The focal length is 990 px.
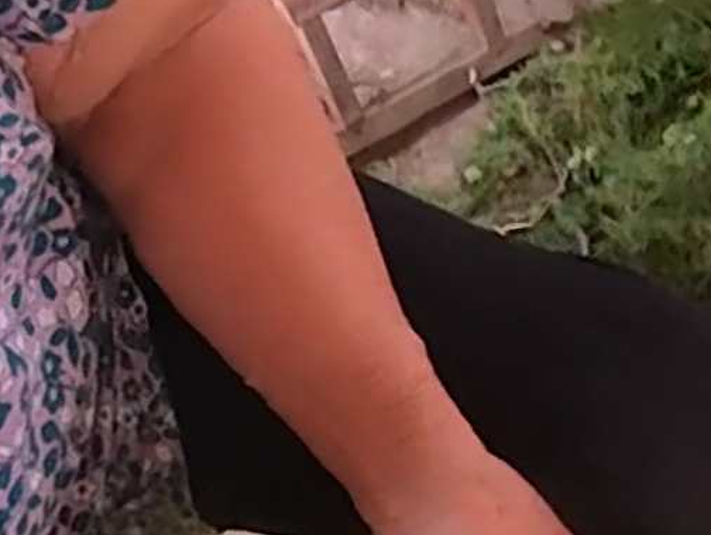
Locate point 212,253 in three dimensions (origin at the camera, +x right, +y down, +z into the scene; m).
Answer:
(-0.046, -0.004, 0.322)

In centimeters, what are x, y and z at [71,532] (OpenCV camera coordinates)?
(-10.6, 9.9, 36.9)

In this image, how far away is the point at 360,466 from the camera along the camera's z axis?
316 mm

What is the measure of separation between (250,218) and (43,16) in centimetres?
8.5

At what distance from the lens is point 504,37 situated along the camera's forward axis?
2.908ft

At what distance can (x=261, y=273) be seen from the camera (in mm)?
318

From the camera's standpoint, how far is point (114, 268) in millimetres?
375

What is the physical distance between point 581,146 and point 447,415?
580mm

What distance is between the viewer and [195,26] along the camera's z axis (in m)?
0.318

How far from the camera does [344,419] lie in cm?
31.5

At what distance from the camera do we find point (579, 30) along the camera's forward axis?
0.904 metres

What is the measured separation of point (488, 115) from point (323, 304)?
0.598 meters

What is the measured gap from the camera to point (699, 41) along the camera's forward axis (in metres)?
0.869

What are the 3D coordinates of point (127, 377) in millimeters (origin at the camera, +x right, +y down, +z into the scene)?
(-86, 42, 376)

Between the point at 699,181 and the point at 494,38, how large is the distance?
25.0 centimetres

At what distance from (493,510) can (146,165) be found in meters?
0.155

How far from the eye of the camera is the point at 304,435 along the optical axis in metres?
0.332
